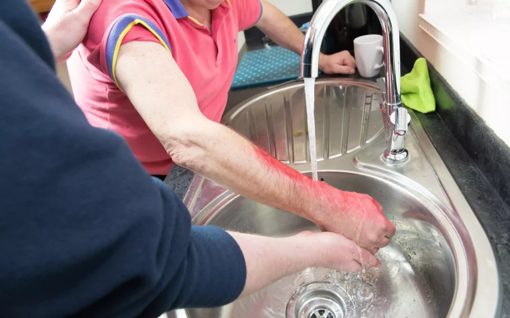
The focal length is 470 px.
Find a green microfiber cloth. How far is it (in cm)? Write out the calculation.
Pixel: (418, 88)
Endpoints: (416, 60), (420, 112)
Apparent size = √((420 − 416)² + (112 − 60)²) = 52 px
True size ≈ 11.2 cm
Depth = focal length × true size ÷ apparent size = 470 × 11.2 ÷ 52 = 101.2 cm
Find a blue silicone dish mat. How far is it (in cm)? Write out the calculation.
Pixel: (267, 66)
Endpoints: (234, 75), (300, 59)
Apparent size = √((300 − 234)² + (75 − 59)²) = 68 px
True size ≈ 20.8 cm
Depth = focal length × true size ÷ apparent size = 470 × 20.8 ÷ 68 = 143.8 cm
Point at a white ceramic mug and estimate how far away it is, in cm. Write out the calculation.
Pixel: (368, 54)
Endpoints: (368, 77), (369, 34)
Apparent size = √((369 − 368)² + (77 − 34)²) = 43 px
True size ≈ 10.8 cm
Depth = focal length × true size ÷ apparent size = 470 × 10.8 ÷ 43 = 118.0 cm
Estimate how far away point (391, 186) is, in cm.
88.8
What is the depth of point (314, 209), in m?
0.824
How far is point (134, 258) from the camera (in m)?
0.479
